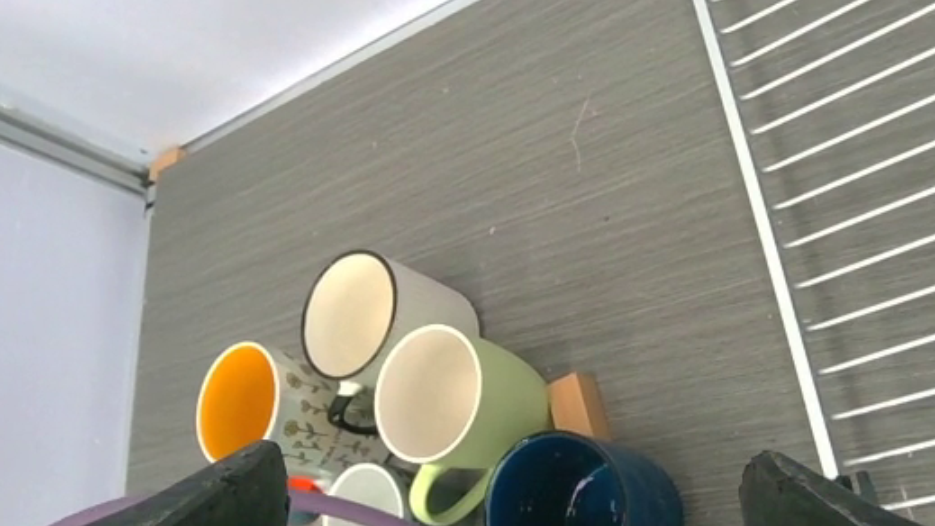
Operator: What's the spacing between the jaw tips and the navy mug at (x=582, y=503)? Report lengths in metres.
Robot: about 0.336 metres
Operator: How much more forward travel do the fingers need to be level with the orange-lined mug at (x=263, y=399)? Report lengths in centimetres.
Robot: about 25.3 centimetres
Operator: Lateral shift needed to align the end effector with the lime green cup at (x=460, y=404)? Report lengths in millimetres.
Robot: 37 millimetres to the left
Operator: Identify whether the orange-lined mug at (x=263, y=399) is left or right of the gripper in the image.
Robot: left
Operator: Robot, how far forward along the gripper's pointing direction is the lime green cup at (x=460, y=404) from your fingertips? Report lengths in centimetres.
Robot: about 20.9 centimetres
